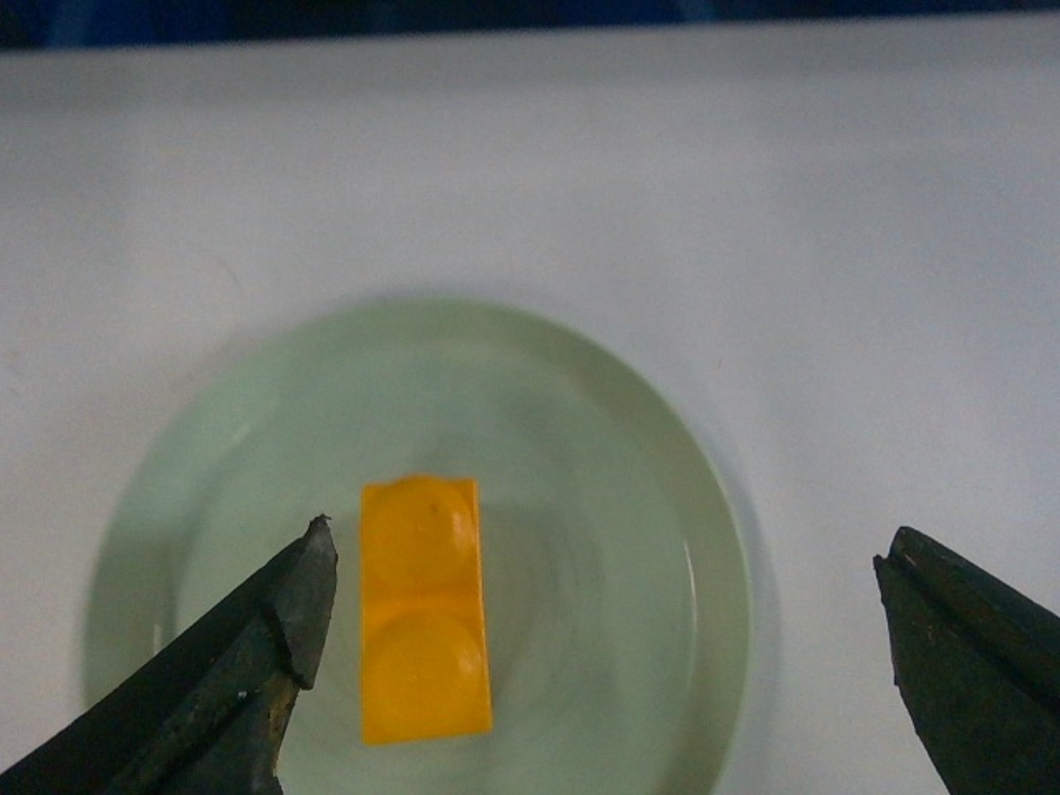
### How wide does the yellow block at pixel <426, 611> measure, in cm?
2.8

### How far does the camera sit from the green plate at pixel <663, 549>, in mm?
202

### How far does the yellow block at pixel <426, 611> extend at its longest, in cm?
5.6

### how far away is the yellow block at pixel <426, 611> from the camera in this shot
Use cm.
14.5

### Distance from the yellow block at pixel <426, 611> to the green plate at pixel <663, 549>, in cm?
8.4

